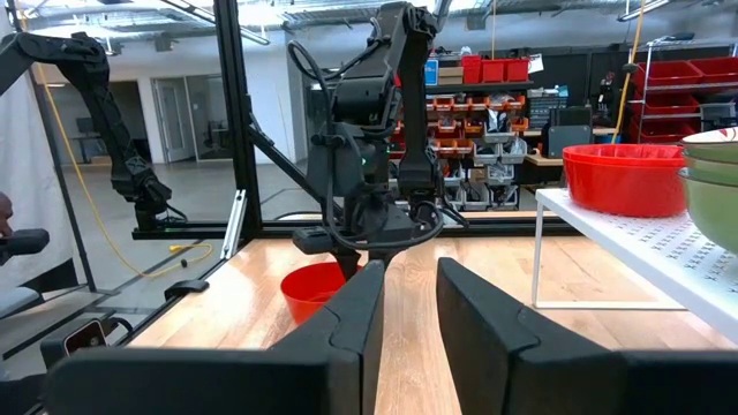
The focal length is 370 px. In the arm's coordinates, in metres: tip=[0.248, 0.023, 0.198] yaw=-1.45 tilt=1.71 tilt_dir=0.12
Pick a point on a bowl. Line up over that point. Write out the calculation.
Bowl: pixel (710, 196)
Going straight down, the gripper lands: below the image
Gap right in the image ≈ 0.177 m
Gap up in the image ≈ 0.099 m
Image right, in the arm's axes = (cos(yaw), sin(yaw)) = (cos(-1.45), sin(-1.45)) = (0.121, -0.993)
Image up, in the arm's axes = (-sin(yaw), cos(yaw)) = (0.993, 0.121)
Move = gap right * image right + gap up * image up = 0.177 * (0.121, -0.993) + 0.099 * (0.993, 0.121) = (0.120, -0.164) m
Target = tip + move = (0.248, 0.023) + (0.120, -0.164) = (0.368, -0.141) m
Distance to move = sqrt(0.120^2 + (-0.164)^2) = 0.203 m
Lined up to begin with (within 0.02 m)? 0.203 >= 0.02, so no
